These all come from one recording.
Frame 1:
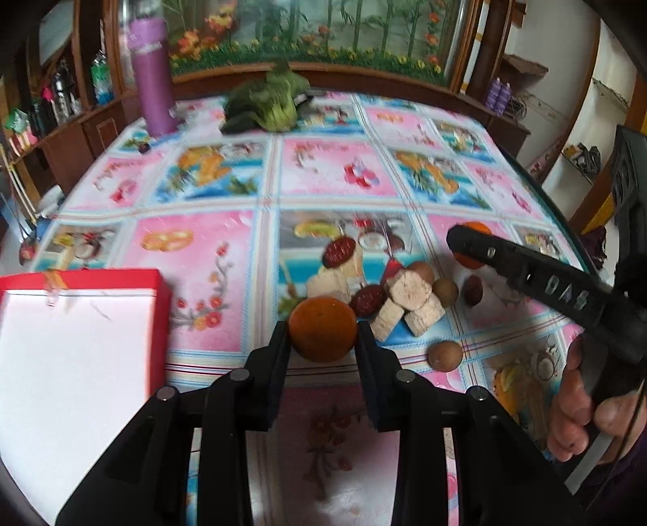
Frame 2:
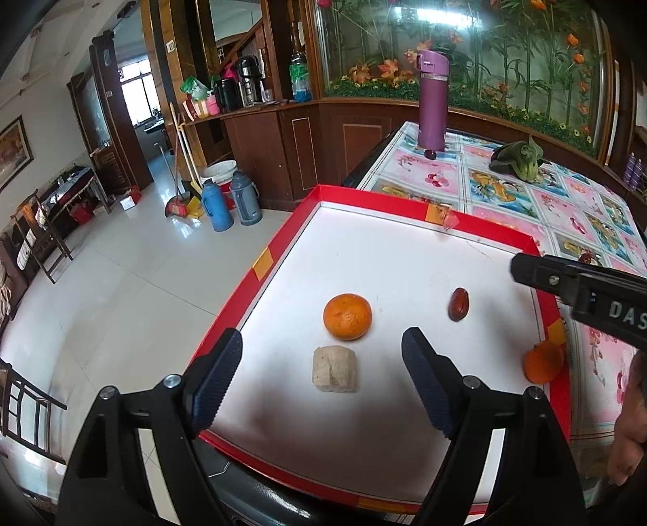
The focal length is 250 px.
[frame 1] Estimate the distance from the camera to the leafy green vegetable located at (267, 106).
The leafy green vegetable located at (267, 106) sits 27.5 centimetres from the camera.
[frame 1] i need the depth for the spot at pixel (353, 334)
The camera's distance to the spot at pixel (353, 334) comes out to 10.9 centimetres.
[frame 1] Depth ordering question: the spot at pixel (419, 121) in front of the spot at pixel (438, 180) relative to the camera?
no
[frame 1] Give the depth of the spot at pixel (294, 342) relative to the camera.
Measured from the camera, the spot at pixel (294, 342) is 10.9 centimetres away.
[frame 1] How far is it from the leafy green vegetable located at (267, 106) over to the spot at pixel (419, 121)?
The segment joining the leafy green vegetable located at (267, 106) and the spot at pixel (419, 121) has a length of 30.7 centimetres.
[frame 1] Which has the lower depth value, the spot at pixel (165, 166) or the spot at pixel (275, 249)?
Depth-wise, of the spot at pixel (165, 166) and the spot at pixel (275, 249), the nearer is the spot at pixel (275, 249).
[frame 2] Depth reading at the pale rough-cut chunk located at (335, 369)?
The range from the camera to the pale rough-cut chunk located at (335, 369) is 13.4 centimetres.
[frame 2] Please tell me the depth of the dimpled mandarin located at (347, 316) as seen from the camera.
From the lens, the dimpled mandarin located at (347, 316) is about 15.6 centimetres away.
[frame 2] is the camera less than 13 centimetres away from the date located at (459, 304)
no
